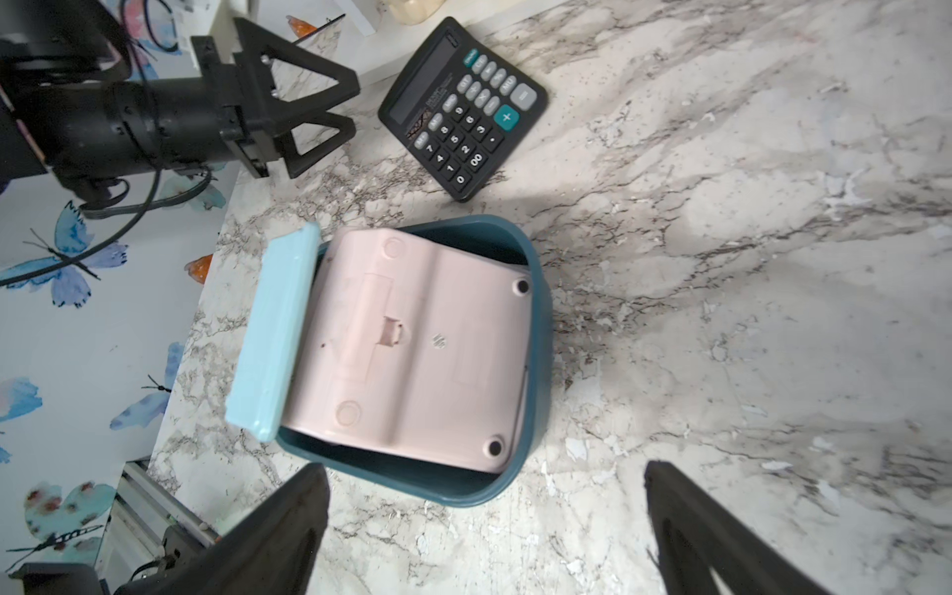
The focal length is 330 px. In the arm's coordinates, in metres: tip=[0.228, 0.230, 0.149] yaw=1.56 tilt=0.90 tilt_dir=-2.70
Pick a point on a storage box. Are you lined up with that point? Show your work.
Storage box: pixel (538, 289)
Where the gripper would land if lowered straight down: (588, 446)
Gap right in the picture ≈ -0.007 m
Gap up in the picture ≈ 0.080 m
Picture right, in the arm's axes = (cos(yaw), sin(yaw)) = (cos(1.56), sin(1.56)) = (0.011, 1.000)
Picture up, in the arm's axes = (-sin(yaw), cos(yaw)) = (-1.000, 0.011)
Move = gap right * picture right + gap up * picture up = -0.007 * (0.011, 1.000) + 0.080 * (-1.000, 0.011) = (-0.080, -0.006) m
Goal = tip + move = (0.228, 0.230) + (-0.080, -0.006) = (0.148, 0.224) m
Length of the move = sqrt((-0.080)^2 + (-0.006)^2) = 0.080 m
Lined up (within 0.02 m)? 0.080 >= 0.02, so no
